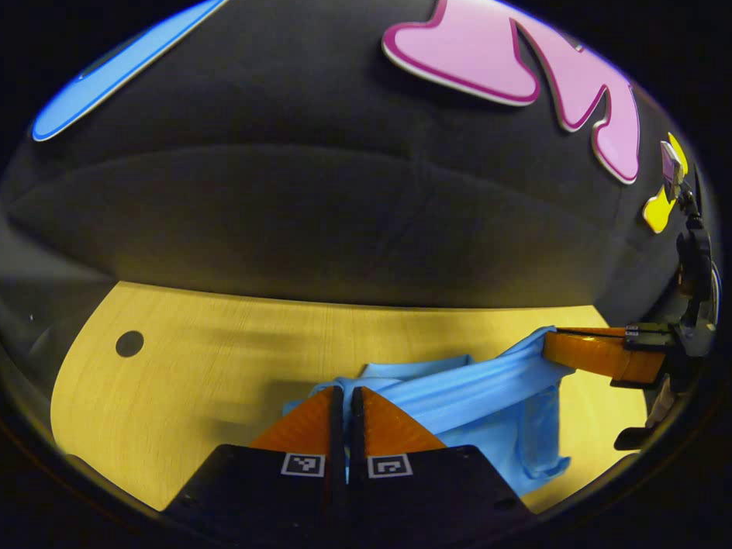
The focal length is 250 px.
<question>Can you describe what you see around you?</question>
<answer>A light blue cloth lies on a pale wood-look surface, partly held up and stretched between my orange-tipped gripper and another orange-tipped gripper on the right. Behind the surface is a dark backdrop decorated with pink, blue and yellow shapes. There is also a round dark spot on the left side of the surface.</answer>
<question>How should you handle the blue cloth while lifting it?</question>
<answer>Grip it firmly and lift gently.</answer>
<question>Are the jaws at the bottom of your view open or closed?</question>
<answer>They are closed, with the orange fingertips pinched together on the fabric.</answer>
<question>What's the range from the camera to the wooden desk at (181,367)? I need it in inches. Leave out the unit.</question>
<answer>8.6</answer>
